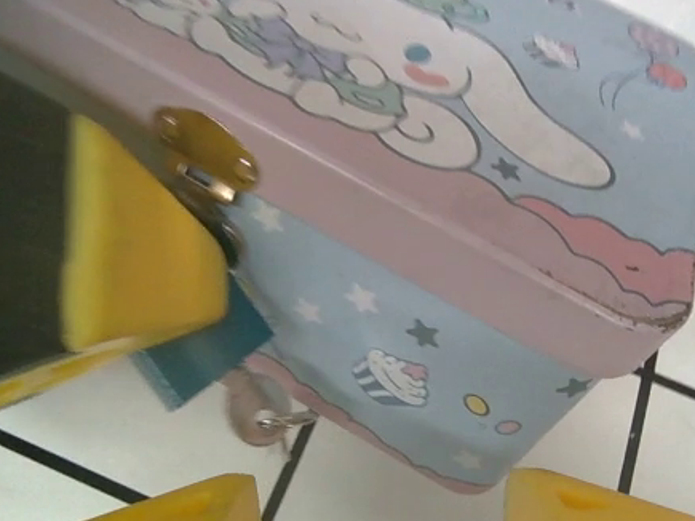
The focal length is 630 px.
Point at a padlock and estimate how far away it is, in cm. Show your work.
Position in the image: (202, 352)
Endpoints: (152, 388), (252, 306)
Apparent span = √((252 − 152)² + (388 − 306)²) = 129 px
Real span ≈ 2.4 cm
Depth = focal length × real span / apparent span = 630 × 2.4 / 129 = 11.7 cm
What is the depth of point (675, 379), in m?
0.216
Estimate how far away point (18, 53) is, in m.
0.121
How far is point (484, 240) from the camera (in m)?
0.101
